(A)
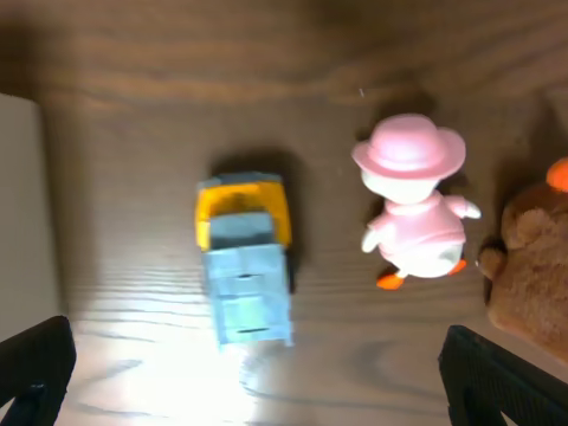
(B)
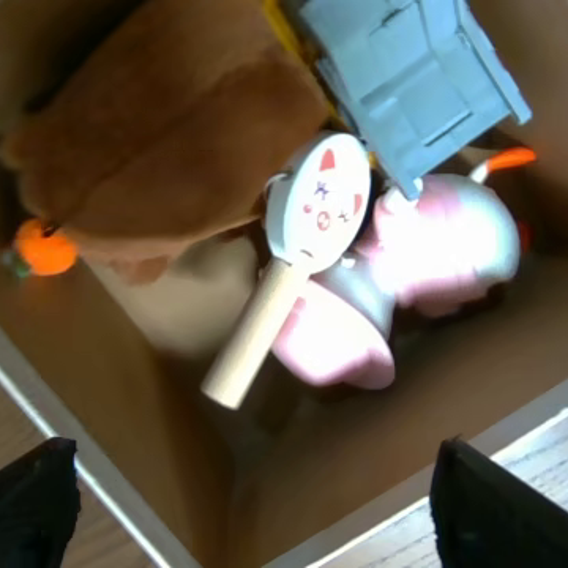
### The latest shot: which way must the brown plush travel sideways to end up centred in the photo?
right

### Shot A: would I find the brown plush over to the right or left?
right

